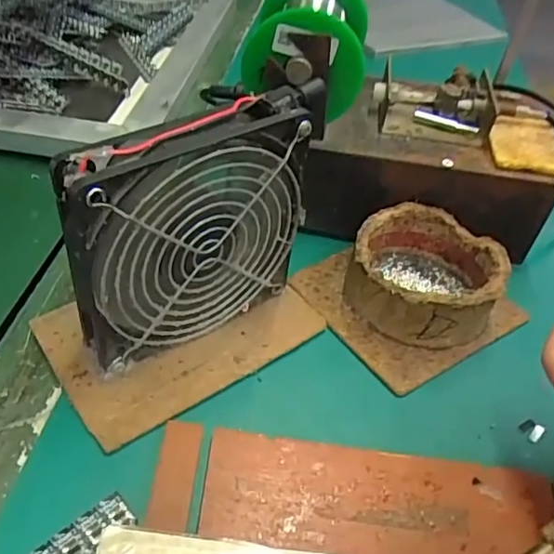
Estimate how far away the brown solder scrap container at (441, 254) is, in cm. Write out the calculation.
Opposite edges: (354, 242), (492, 311)
Physical span ≈ 9.0 cm
Apparent span = √((492 - 354)² + (311 - 242)²) = 154 px
Focal length ≈ 560 px
Distance = focal length · physical span / apparent span = 560 · 9.0 / 154 = 32.7 cm
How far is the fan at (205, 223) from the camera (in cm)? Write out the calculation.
Opposite edges: (60, 222), (325, 101)
Physical span ≈ 14.3 cm
Apparent span = √((325 - 60)² + (222 - 101)²) = 291 px
Distance = focal length · physical span / apparent span = 560 · 14.3 / 291 = 27.5 cm
